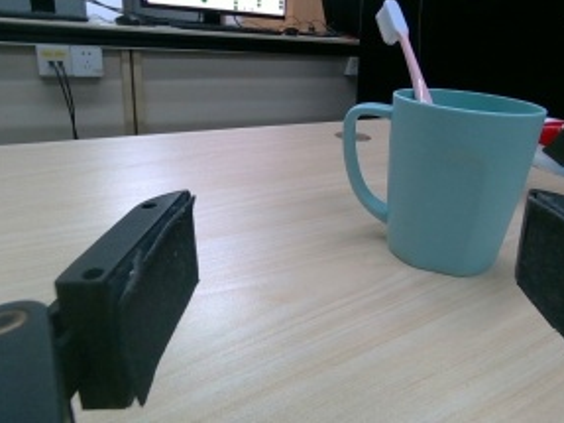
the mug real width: 11 centimeters.
